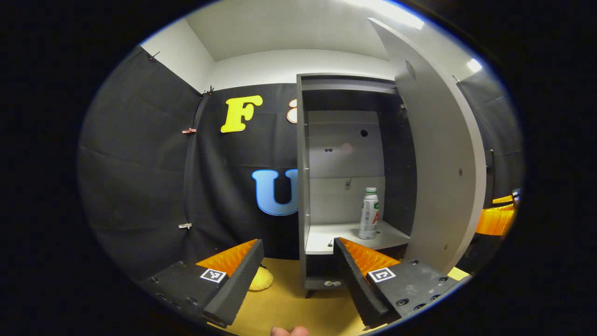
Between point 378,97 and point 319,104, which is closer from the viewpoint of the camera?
point 378,97

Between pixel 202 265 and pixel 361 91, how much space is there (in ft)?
2.052

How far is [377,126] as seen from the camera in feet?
2.156

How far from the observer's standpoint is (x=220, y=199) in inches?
33.33

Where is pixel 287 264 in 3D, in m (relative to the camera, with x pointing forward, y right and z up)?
(0.735, -0.061, -0.657)

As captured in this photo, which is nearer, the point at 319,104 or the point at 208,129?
the point at 319,104

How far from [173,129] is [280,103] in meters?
0.767

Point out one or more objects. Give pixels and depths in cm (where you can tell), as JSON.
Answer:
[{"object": "yellow-brown tabletop", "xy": [289, 303]}, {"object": "grey cabinet", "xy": [303, 196], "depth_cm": 37.9}, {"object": "upright white bottle", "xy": [369, 213], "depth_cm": 43.5}]

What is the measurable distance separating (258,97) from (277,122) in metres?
0.293

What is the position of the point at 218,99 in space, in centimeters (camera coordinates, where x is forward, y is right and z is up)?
(92.7, -61.7, 62.1)

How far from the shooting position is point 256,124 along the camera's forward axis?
0.900m

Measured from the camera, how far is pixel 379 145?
25.44 inches

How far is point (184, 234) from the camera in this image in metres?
0.710

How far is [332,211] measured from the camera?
0.640 metres

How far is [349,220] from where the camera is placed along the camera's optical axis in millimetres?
628

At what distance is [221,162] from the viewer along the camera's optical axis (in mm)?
875

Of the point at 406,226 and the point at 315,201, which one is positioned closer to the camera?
the point at 406,226

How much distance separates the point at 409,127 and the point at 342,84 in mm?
288
